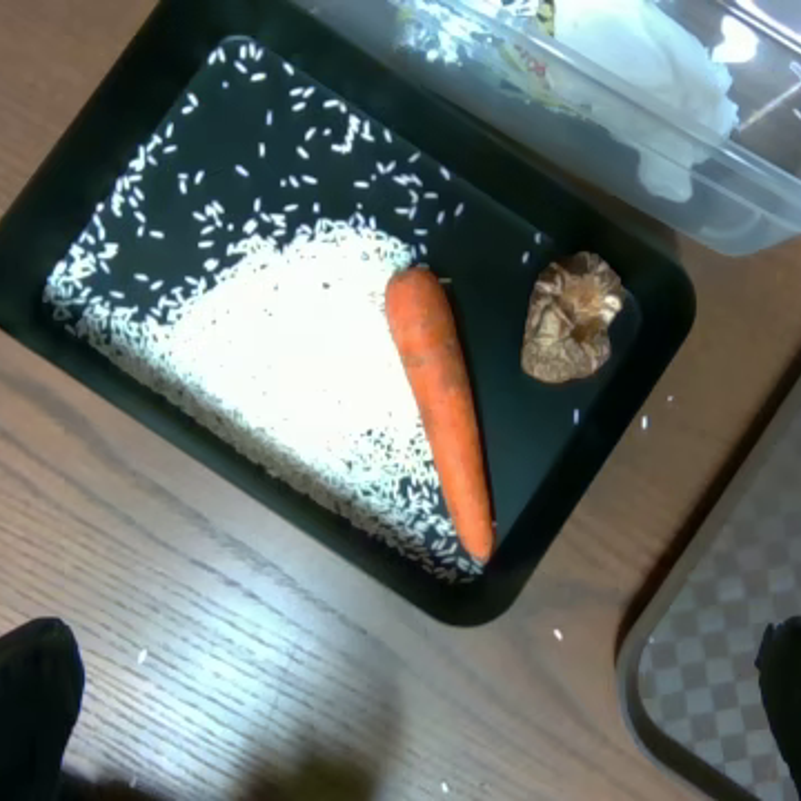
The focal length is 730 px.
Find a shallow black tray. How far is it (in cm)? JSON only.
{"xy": [546, 455], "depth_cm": 34.6}
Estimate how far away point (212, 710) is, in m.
0.341
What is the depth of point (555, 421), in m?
0.347
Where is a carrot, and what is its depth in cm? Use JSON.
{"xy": [417, 308], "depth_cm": 32.5}
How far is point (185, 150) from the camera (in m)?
0.352
